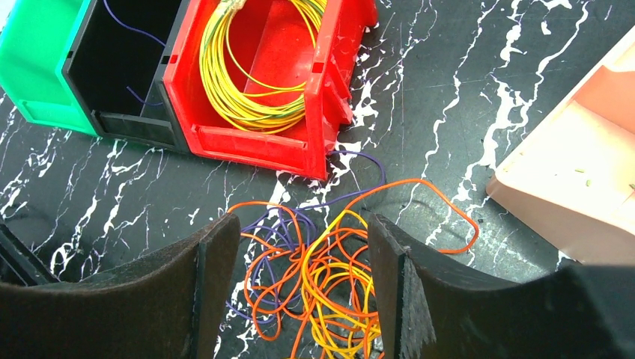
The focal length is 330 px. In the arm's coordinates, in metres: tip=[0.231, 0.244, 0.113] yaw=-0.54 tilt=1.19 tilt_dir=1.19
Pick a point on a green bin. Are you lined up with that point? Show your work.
Green bin: at (38, 34)
Where the gripper would land if lowered straight down: (354, 242)
Gap right in the image ≈ -0.318 m
Gap up in the image ≈ 0.228 m
Image right, in the arm's axes = (cos(yaw), sin(yaw)) = (cos(-0.54), sin(-0.54)) = (0.858, -0.514)
Image up, in the arm's axes = (-sin(yaw), cos(yaw)) = (0.514, 0.858)
Move = gap right · image right + gap up · image up = -0.318 · (0.858, -0.514) + 0.228 · (0.514, 0.858) = (-0.156, 0.359) m
Target = tip + move = (0.231, 0.244) + (-0.156, 0.359) = (0.075, 0.603) m
Distance to move = √((-0.156)² + 0.359²) = 0.391 m
Lined up (within 0.02 m)? 0.391 ≥ 0.02, so no
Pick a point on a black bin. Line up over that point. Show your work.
Black bin: at (117, 60)
Where the gripper would land if lowered straight down: (354, 242)
Gap right in the image ≈ -0.210 m
Gap up in the image ≈ 0.177 m
Image right, in the arm's axes = (cos(yaw), sin(yaw)) = (cos(-0.54), sin(-0.54)) = (0.858, -0.514)
Image up, in the arm's axes = (-sin(yaw), cos(yaw)) = (0.514, 0.858)
Move = gap right · image right + gap up · image up = -0.210 · (0.858, -0.514) + 0.177 · (0.514, 0.858) = (-0.089, 0.260) m
Target = tip + move = (0.231, 0.244) + (-0.089, 0.260) = (0.142, 0.504) m
Distance to move = √((-0.089)² + 0.260²) = 0.275 m
Already lined up (within 0.02 m)? 0.275 ≥ 0.02, so no
